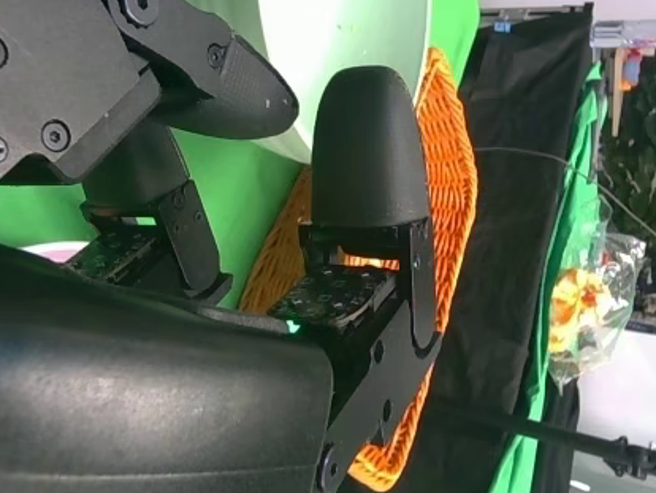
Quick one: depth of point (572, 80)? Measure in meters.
About 1.113 m.
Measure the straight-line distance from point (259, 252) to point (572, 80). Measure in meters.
About 0.923 m.
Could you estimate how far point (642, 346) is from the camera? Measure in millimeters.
About 1854 mm.
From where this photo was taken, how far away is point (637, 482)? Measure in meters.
About 1.500 m.
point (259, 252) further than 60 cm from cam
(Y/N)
N.
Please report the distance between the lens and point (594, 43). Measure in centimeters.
About 120.5 cm.
